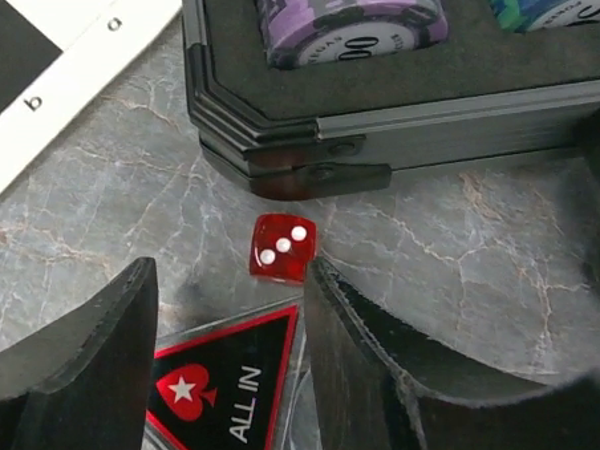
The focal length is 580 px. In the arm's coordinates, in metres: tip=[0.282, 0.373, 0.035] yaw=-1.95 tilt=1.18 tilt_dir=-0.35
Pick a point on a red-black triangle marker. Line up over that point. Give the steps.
Red-black triangle marker: pixel (217, 371)
Going straight down, the gripper lands at: (235, 282)
Error right in the image ≈ -0.005 m
Error up in the image ≈ -0.026 m
Image right, in the arm's axes = (cos(yaw), sin(yaw)) = (cos(-1.95), sin(-1.95)) = (-0.370, -0.929)
Image up, in the arm's axes = (-sin(yaw), cos(yaw)) = (0.929, -0.370)
Move = error right × image right + error up × image up = -0.005 × (-0.370, -0.929) + (-0.026) × (0.929, -0.370) = (-0.022, 0.014) m
Goal = tip + move = (0.282, 0.373) + (-0.022, 0.014) = (0.260, 0.387) m
Length of the move = √((-0.022)² + 0.014²) = 0.026 m
Lined up to begin with (within 0.02 m)? 0.026 ≥ 0.02, so no
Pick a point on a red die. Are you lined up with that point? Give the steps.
Red die: pixel (283, 242)
Going straight down, the gripper lands at: (235, 282)
Error right in the image ≈ 0.015 m
Error up in the image ≈ 0.011 m
Image right, in the arm's axes = (cos(yaw), sin(yaw)) = (cos(-1.95), sin(-1.95)) = (-0.370, -0.929)
Image up, in the arm's axes = (-sin(yaw), cos(yaw)) = (0.929, -0.370)
Move = error right × image right + error up × image up = 0.015 × (-0.370, -0.929) + 0.011 × (0.929, -0.370) = (0.005, -0.018) m
Goal = tip + move = (0.282, 0.373) + (0.005, -0.018) = (0.287, 0.355) m
Length of the move = √(0.005² + (-0.018)²) = 0.019 m
Lined up (within 0.02 m)? 0.019 < 0.02, so yes
